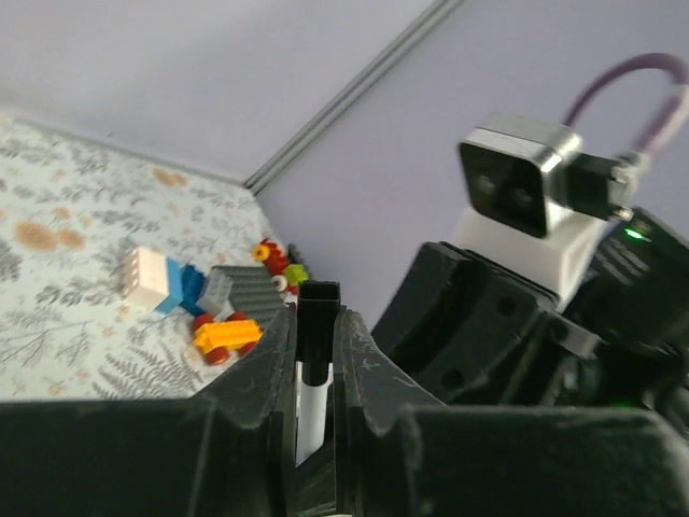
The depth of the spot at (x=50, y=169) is 21.8 inches.
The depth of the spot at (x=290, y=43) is 29.2 inches.
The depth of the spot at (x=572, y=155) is 6.8 inches.
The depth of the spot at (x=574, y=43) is 30.6 inches.
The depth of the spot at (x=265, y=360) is 3.8 inches.
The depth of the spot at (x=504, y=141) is 7.1 inches.
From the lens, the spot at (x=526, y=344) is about 6.7 inches away.
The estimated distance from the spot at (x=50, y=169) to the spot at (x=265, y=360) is 23.2 inches.
